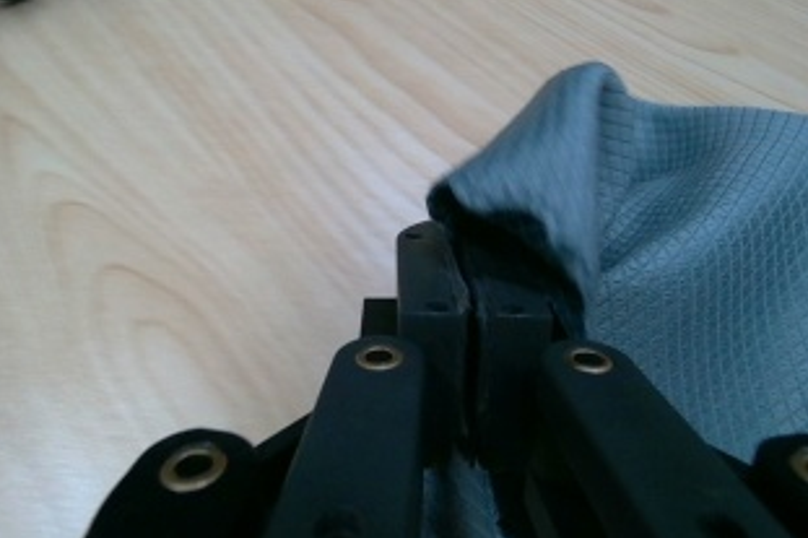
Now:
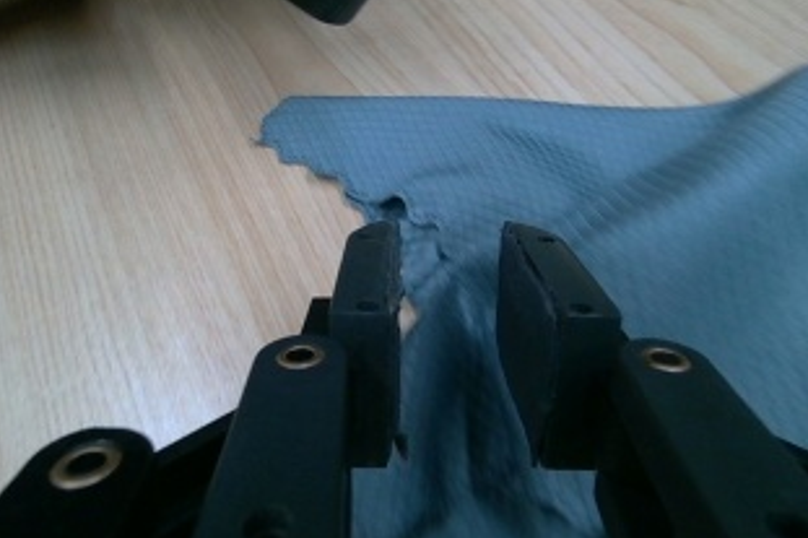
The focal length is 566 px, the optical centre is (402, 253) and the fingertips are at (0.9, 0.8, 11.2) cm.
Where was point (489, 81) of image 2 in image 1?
[164, 80]
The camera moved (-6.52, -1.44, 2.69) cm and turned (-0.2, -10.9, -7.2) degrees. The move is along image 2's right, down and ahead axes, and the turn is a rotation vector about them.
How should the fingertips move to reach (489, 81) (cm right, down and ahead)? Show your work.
In image 1: (164, 80)
Lens distortion: small
Without the rotation = (164, 80) rotated by (0.2, 10.9, 7.2) degrees = (304, 67)
Parallax in x = 304 − 489 = -185 px
Pixels from centre = 304 − 402 = -98 px
Depth = (focal length × move right − pixels from centre × move ahead) ÷ parallax = (566 × (-6.52) − (-98) × 2.69) ÷ (-185) = (-3690.32 − (-263.62)) ÷ (-185) = -3426.7 ÷ (-185) = 18.5 cm
Right of the camera = (x − centre x) × depth ÷ focal length = (489 − 402) × 18.5 ÷ 566 = 2.8 cm
Down from the camera = (y − centre y) × depth ÷ focal length = (81 − 253) × 18.5 ÷ 566 = -5.6 cm
From the fingertips = (right, down, depth) − fingertips = (2.8, -5.6, 18.5) − (0.9, 0.8, 11.2) = (1.9, -6.4, 7.3) cm
If I closed now, would that point be between the fingertips? no
